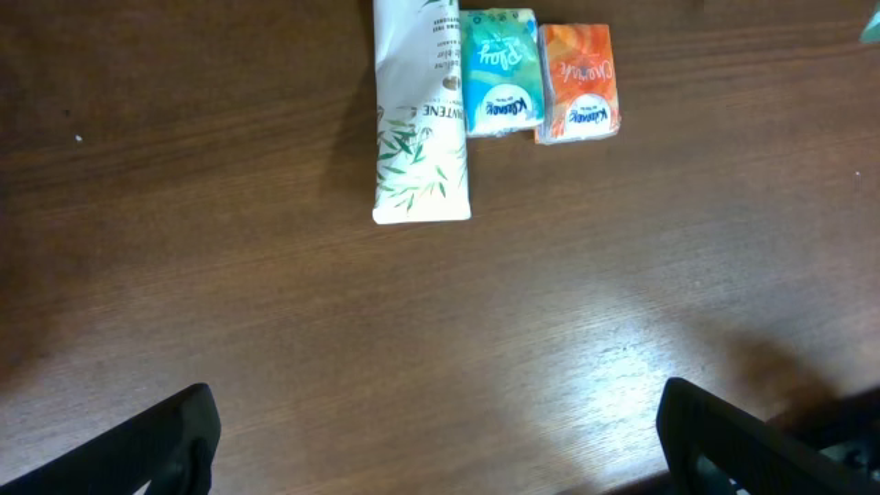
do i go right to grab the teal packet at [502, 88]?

Yes

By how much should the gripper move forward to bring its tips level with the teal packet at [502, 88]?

Roughly 225 mm.

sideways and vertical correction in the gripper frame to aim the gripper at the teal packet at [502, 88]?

Right by 38 mm and up by 39 mm.

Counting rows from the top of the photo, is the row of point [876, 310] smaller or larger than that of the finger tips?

Smaller.

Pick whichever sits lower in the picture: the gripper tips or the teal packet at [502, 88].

The gripper tips.

